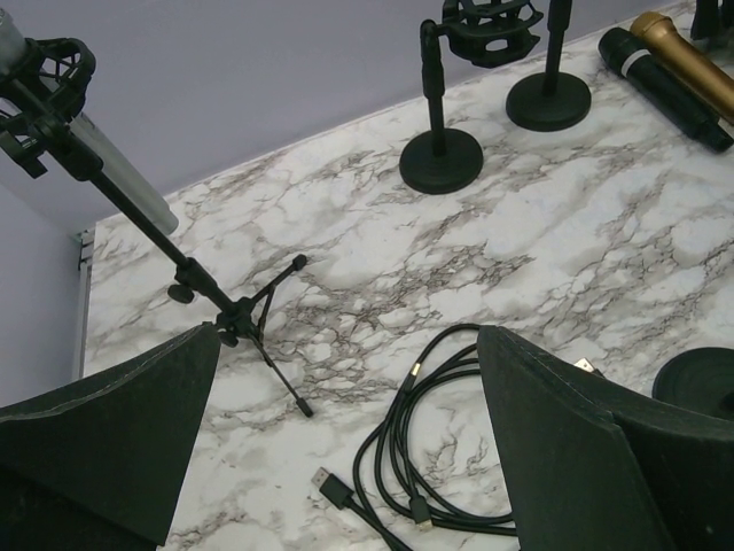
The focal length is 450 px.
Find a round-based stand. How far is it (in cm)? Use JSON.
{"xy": [431, 175], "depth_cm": 57.5}
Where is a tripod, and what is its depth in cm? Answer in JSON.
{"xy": [39, 131], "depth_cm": 25.6}
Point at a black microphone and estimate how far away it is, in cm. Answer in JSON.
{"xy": [623, 51], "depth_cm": 59.7}
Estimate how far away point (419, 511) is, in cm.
37.7
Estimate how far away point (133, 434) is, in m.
0.095
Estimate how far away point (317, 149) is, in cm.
66.9
